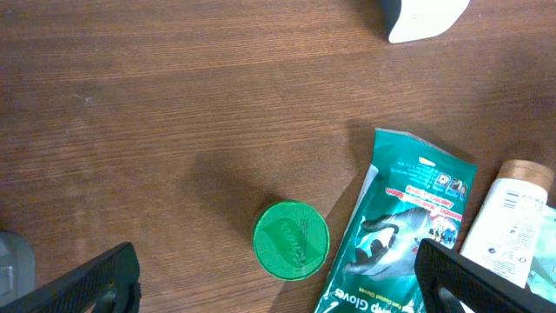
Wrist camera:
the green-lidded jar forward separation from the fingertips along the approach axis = 116 mm
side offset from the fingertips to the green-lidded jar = Right by 12 mm
